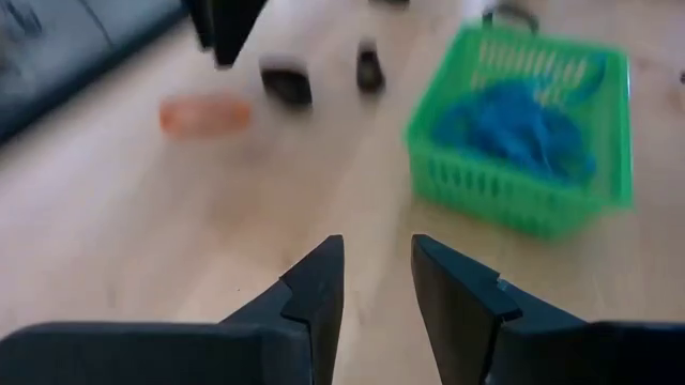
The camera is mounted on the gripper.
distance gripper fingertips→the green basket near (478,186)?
10.9 centimetres

